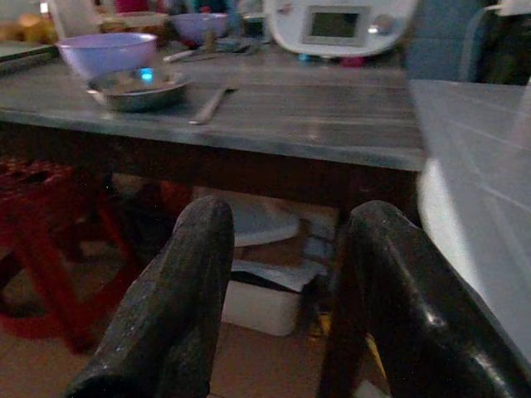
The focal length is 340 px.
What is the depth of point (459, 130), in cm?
41.1
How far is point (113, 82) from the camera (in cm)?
48.9
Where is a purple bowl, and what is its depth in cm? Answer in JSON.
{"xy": [191, 25], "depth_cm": 83.4}
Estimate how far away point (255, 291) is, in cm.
84.0
